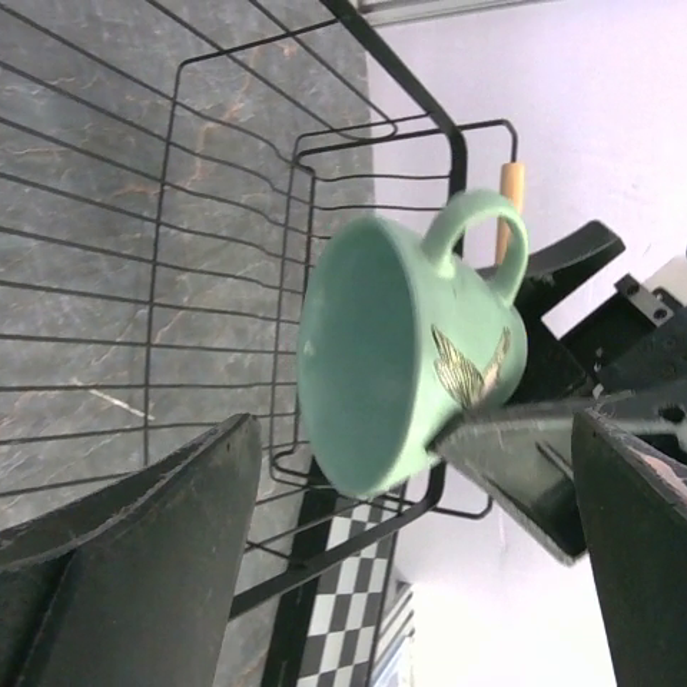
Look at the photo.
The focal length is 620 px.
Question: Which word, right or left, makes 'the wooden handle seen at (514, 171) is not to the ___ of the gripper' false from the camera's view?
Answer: right

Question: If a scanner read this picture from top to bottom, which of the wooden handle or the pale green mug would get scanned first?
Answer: the wooden handle

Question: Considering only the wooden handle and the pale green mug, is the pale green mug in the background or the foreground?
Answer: the foreground

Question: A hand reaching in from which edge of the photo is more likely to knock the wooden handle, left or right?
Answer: right

